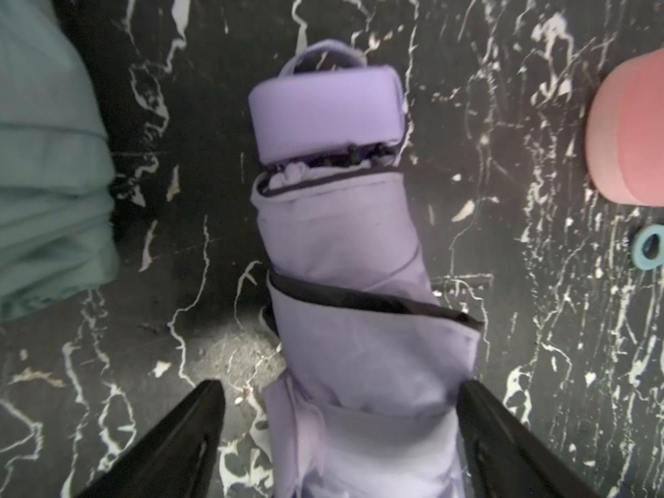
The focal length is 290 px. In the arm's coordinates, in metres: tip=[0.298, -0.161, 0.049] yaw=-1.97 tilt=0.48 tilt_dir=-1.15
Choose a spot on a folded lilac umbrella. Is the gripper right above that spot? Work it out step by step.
Folded lilac umbrella: pixel (354, 264)
Where the gripper would land: (343, 396)
Error right in the picture ≈ 0.002 m
Error up in the picture ≈ 0.041 m
Picture right, in the arm's axes = (cos(yaw), sin(yaw)) = (cos(-1.97), sin(-1.97)) = (-0.389, -0.921)
Picture up, in the arm's axes = (-sin(yaw), cos(yaw)) = (0.921, -0.389)
Move = error right × picture right + error up × picture up = 0.002 × (-0.389, -0.921) + 0.041 × (0.921, -0.389) = (0.037, -0.018) m
Goal = tip + move = (0.298, -0.161) + (0.037, -0.018) = (0.335, -0.179) m
Distance to move = √(0.037² + (-0.018)²) = 0.041 m
Lined up (within 0.02 m)? 0.041 ≥ 0.02, so no
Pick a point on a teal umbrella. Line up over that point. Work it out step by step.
Teal umbrella: pixel (9, 156)
Where the gripper would land: (343, 396)
Error right in the picture ≈ -0.069 m
Error up in the picture ≈ 0.069 m
Picture right, in the arm's axes = (cos(yaw), sin(yaw)) = (cos(-1.97), sin(-1.97)) = (-0.389, -0.921)
Picture up, in the arm's axes = (-sin(yaw), cos(yaw)) = (0.921, -0.389)
Move = error right × picture right + error up × picture up = -0.069 × (-0.389, -0.921) + 0.069 × (0.921, -0.389) = (0.090, 0.037) m
Goal = tip + move = (0.298, -0.161) + (0.090, 0.037) = (0.388, -0.124) m
Distance to move = √(0.090² + 0.037²) = 0.097 m
Already lined up (within 0.02 m)? 0.097 ≥ 0.02, so no
